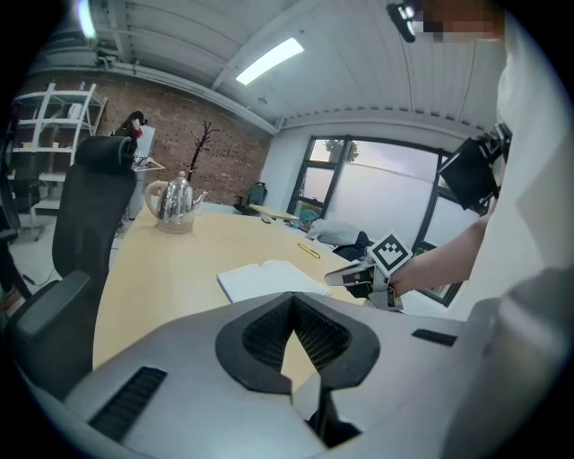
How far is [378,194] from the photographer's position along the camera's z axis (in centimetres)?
207.0

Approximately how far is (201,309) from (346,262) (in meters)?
0.765

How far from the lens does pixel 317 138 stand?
2.950 meters

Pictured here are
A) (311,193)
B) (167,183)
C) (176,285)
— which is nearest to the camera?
(176,285)

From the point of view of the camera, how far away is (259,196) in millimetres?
3325

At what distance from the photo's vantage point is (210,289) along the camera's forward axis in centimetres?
28.3

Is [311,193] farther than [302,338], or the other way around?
[311,193]

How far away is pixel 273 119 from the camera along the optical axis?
10.116 feet

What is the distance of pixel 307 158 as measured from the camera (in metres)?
3.110

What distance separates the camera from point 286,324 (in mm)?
94

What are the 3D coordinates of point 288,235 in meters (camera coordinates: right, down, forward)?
(-0.006, 0.052, 0.948)

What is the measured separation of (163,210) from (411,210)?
2728 millimetres

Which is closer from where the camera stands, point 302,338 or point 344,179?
point 302,338

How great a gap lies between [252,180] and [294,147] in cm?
144.3

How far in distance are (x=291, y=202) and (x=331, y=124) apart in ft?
6.588

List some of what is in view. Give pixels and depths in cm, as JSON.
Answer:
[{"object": "notebook", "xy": [270, 279], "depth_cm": 40.3}]

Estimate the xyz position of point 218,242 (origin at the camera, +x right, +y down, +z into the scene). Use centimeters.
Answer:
(-28.9, 6.0, 51.5)

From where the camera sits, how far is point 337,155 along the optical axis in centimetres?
264.5
